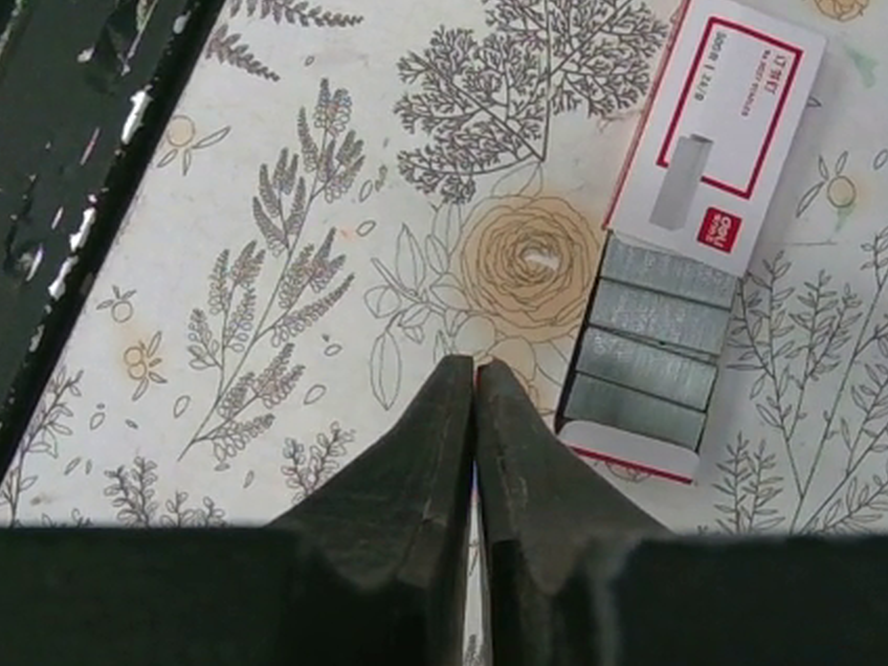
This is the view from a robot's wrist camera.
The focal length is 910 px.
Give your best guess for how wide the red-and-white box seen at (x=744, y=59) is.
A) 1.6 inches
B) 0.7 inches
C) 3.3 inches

A)

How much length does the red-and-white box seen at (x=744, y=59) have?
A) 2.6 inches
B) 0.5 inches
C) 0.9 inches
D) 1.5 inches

A)

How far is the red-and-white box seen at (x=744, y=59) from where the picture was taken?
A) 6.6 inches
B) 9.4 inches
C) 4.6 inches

B)

